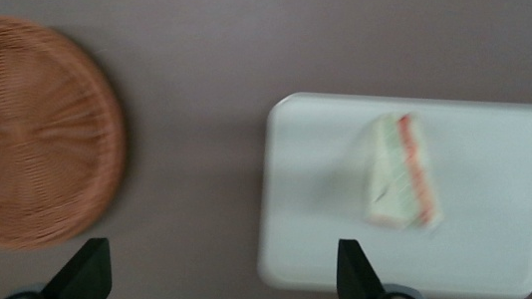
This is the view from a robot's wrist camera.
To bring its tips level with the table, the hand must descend 345 mm.
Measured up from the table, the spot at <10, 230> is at 34 mm.
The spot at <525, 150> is 0 mm above the table.
